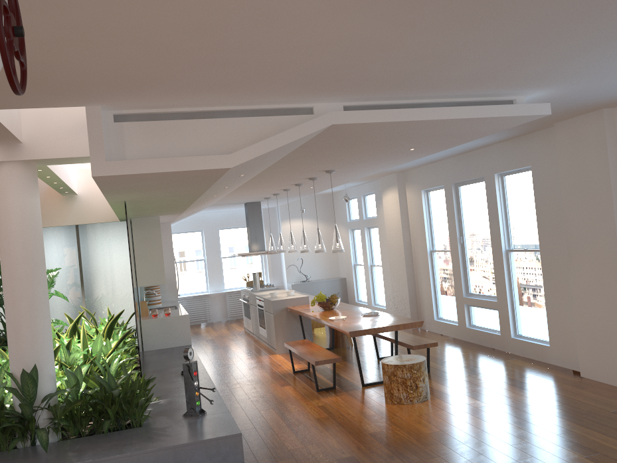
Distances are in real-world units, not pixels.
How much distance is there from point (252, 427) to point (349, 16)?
4219mm

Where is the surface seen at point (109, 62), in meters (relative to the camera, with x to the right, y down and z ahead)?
(-0.97, -0.83, 2.86)

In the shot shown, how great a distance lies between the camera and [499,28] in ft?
9.69

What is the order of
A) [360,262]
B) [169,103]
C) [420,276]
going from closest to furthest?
[169,103]
[420,276]
[360,262]

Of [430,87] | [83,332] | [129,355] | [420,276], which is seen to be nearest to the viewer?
[430,87]

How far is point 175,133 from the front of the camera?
393cm

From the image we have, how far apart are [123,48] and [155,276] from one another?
6055 millimetres

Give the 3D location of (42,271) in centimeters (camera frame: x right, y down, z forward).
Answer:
(-212, 32, 468)

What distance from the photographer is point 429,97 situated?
438 cm

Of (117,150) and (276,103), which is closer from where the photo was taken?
(117,150)

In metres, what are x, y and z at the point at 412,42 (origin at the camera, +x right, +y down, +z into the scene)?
(0.54, -0.97, 3.03)

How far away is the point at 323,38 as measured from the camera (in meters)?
2.83

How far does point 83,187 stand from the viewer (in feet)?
28.6

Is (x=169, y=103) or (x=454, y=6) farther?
(x=169, y=103)

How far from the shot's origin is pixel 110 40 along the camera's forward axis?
257 cm

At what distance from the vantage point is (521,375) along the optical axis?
6.56 meters

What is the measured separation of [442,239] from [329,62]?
21.4ft

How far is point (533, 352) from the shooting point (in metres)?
7.23

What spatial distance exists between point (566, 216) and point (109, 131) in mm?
4749

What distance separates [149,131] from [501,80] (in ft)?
7.96

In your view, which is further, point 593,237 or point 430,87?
point 593,237

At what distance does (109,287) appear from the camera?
29.1ft

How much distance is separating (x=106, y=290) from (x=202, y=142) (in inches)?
220
